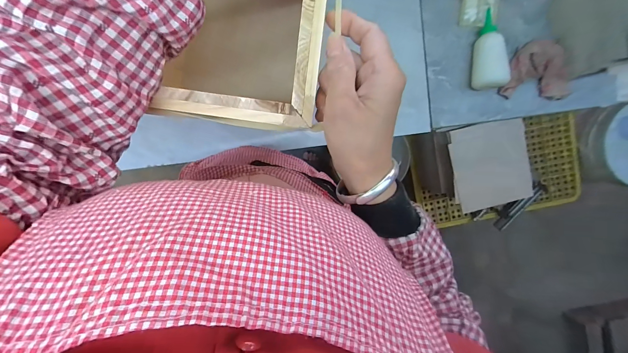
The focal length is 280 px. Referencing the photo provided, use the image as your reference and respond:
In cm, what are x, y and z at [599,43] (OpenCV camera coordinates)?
(53.6, -25.0, 51.6)

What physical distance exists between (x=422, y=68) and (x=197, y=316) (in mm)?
622

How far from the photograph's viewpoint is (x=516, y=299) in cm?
121.1

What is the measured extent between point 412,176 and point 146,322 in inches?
38.97

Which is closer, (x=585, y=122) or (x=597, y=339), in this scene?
(x=585, y=122)

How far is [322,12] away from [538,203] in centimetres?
120.3

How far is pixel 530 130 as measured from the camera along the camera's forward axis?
994 mm

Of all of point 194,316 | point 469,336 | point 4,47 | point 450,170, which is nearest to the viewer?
point 194,316

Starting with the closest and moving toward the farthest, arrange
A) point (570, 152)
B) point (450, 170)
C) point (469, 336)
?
point (469, 336)
point (450, 170)
point (570, 152)

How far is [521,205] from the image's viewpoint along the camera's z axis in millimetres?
1002

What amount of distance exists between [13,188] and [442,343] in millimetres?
262

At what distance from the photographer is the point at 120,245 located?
132 millimetres

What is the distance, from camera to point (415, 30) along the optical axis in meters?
0.585

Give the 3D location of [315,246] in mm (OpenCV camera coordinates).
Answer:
(1, 42, 164)

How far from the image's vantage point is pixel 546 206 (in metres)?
1.071

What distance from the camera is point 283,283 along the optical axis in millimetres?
139

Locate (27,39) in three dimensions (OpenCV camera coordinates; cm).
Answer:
(-16.8, -8.1, 16.2)

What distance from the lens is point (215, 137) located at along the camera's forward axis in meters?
0.600

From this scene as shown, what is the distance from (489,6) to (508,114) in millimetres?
225

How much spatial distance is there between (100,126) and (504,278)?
152.0cm

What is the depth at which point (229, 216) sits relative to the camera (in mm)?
159

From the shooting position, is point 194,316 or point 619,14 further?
point 619,14
